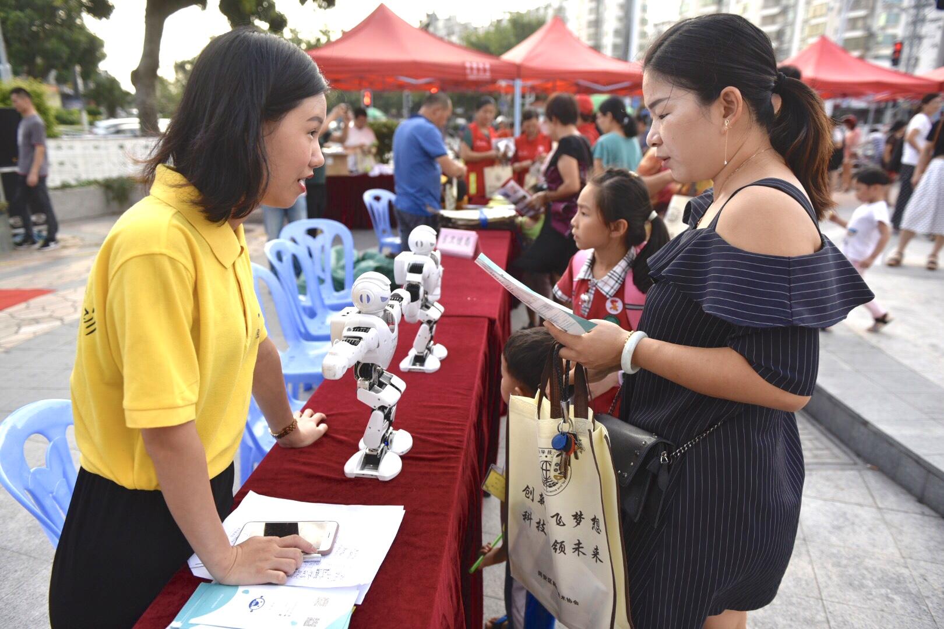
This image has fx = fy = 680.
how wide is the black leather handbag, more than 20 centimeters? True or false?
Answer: true
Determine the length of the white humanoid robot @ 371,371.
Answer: Around 37.2 centimeters long.
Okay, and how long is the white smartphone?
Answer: About 14.2 centimeters.
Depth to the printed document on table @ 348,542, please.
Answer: The depth is 105.0 centimeters.
